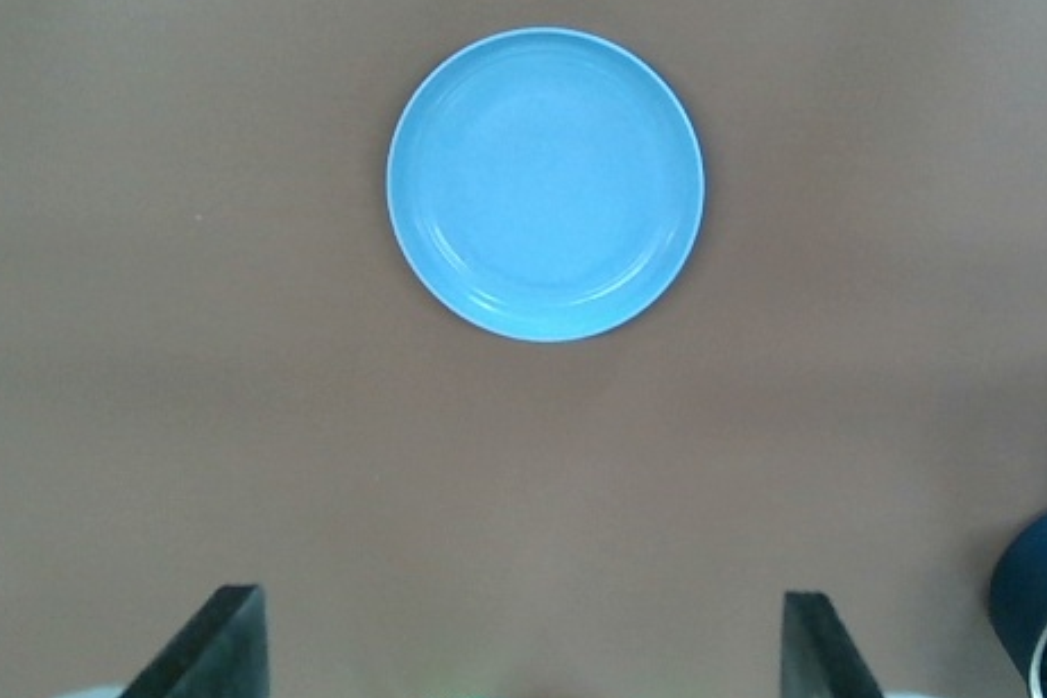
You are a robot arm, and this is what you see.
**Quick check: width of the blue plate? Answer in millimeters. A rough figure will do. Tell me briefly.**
I'd say 200 mm.

